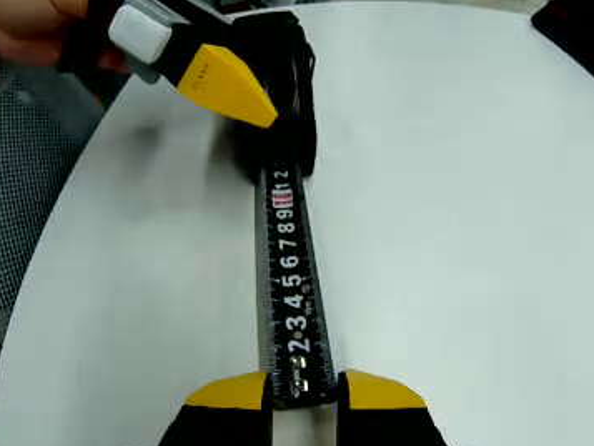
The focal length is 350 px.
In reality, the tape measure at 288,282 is 2.4 cm wide.
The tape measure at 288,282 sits 14.1 cm from the camera.
